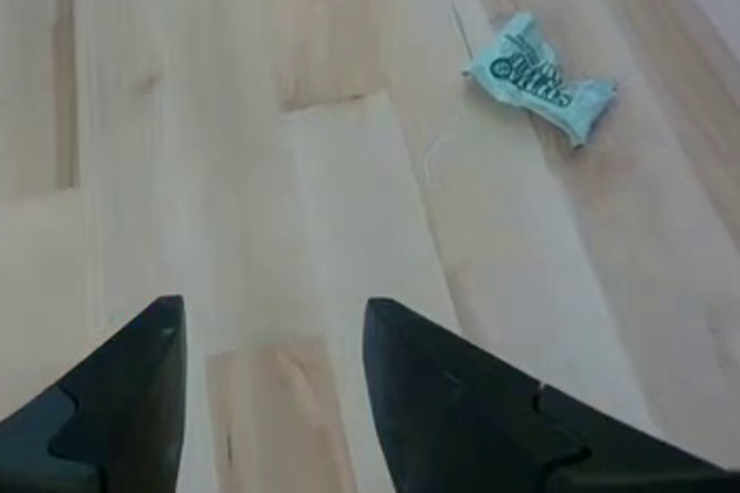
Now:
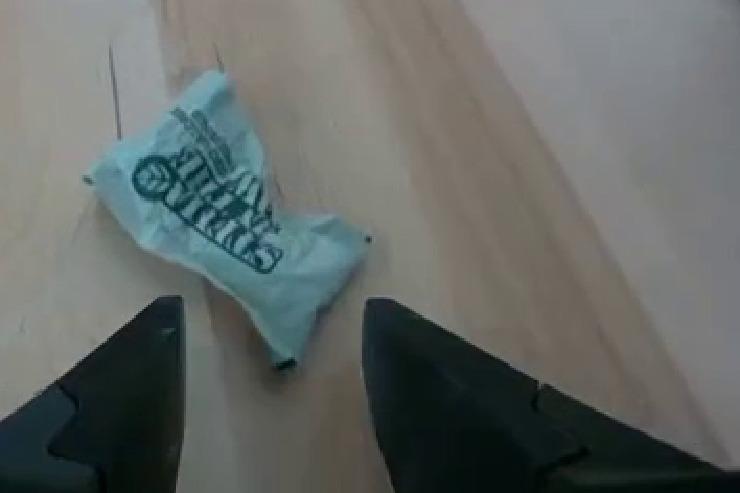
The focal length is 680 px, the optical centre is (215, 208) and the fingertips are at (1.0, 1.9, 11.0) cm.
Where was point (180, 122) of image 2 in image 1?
[510, 41]
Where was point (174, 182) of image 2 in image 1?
[511, 70]
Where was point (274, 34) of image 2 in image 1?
out of view
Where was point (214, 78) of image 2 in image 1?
[523, 16]
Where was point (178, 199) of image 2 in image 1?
[515, 77]
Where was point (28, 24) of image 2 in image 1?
out of view
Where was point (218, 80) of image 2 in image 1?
[526, 17]
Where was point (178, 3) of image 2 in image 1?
out of view
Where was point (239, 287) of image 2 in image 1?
[551, 114]
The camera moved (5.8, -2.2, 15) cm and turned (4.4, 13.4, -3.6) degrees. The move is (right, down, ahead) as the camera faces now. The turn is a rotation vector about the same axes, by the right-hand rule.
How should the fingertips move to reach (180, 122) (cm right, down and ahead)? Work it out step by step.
Same point in image 1: (510, 41)
Lens distortion: small
Without the rotation = (510, 41) rotated by (-4.4, -13.4, 3.6) degrees = (340, 118)
Disparity in x = 340 - 180 = 160 px
Pixels from centre = 340 - 215 = 125 px
Depth = (focal length · move right - pixels from centre · move ahead) / disparity = (680 · 5.8 - 125 · 15) / 160 = (3944 - 1875) / 160 = 2069 / 160 = 12.9 cm
Right of the camera = (x - centre x) · depth / focal length = (180 - 215) · 12.9 / 680 = -0.7 cm
Down from the camera = (y - centre y) · depth / focal length = (122 - 208) · 12.9 / 680 = -1.6 cm
From the fingertips = (right, down, depth) - fingertips = (-0.7, -1.6, 12.9) - (1.0, 1.9, 11.0) = (-1.7, -3.5, 1.9) cm
Between the fingers? no
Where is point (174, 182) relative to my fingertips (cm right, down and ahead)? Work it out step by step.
Same point in image 1: (511, 70)
Lens distortion: small
Without the rotation = (511, 70) rotated by (-4.4, -13.4, 3.6) degrees = (340, 144)
Disparity in x = 340 - 174 = 166 px
Pixels from centre = 340 - 215 = 125 px
Depth = (focal length · move right - pixels from centre · move ahead) / disparity = (680 · 5.8 - 125 · 15) / 166 = (3944 - 1875) / 166 = 2069 / 166 = 12.5 cm
Right of the camera = (x - centre x) · depth / focal length = (174 - 215) · 12.5 / 680 = -0.8 cm
Down from the camera = (y - centre y) · depth / focal length = (182 - 208) · 12.5 / 680 = -0.5 cm
From the fingertips = (right, down, depth) - fingertips = (-0.8, -0.5, 12.5) - (1.0, 1.9, 11.0) = (-1.8, -2.4, 1.5) cm
Between the fingers? no
